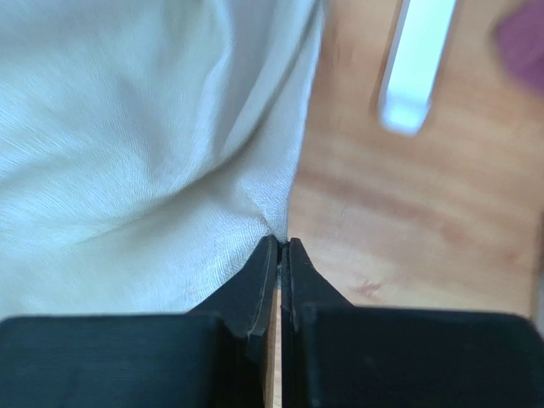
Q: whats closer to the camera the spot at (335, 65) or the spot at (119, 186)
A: The spot at (119, 186)
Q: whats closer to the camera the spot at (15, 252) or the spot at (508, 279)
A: The spot at (15, 252)
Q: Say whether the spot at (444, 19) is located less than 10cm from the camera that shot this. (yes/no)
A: No
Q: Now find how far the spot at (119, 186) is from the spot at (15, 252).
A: 9.1cm
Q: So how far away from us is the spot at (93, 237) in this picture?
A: 22.9cm
